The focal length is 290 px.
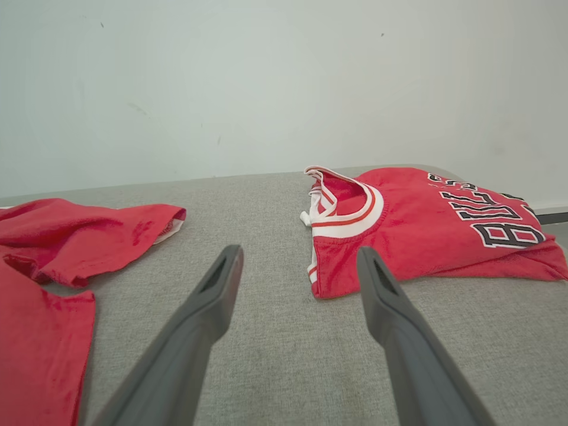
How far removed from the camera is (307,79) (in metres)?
0.629

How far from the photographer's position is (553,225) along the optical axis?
3.134 feet

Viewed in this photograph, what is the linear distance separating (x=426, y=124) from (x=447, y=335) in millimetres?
636

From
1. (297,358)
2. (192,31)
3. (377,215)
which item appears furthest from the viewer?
(192,31)

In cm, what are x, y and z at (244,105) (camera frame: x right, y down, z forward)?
(-8.8, -23.7, 65.0)

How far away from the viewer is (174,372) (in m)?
0.066

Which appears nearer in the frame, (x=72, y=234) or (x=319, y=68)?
(x=72, y=234)

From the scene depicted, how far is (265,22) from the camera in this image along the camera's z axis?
1.879 feet

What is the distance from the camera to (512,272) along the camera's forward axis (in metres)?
0.236

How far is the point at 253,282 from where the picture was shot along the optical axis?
240 millimetres

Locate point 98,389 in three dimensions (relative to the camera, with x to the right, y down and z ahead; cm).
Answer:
(-11.4, 10.8, 18.0)

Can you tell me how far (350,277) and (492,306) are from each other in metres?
0.114

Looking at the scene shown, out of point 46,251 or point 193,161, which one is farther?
point 193,161

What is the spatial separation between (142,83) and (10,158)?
374 millimetres

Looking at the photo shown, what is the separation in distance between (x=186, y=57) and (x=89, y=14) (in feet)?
0.610

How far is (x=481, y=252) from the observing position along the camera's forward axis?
0.232 metres

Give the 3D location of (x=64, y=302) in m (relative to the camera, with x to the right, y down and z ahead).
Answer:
(-0.163, 0.067, 0.220)

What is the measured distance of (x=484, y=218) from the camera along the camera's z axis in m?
0.254

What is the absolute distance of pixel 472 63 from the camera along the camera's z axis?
632mm

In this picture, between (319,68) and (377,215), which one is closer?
(377,215)

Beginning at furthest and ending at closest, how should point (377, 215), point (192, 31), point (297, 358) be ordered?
point (192, 31) → point (377, 215) → point (297, 358)

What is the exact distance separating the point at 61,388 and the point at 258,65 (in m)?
0.607

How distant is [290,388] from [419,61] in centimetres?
69.6
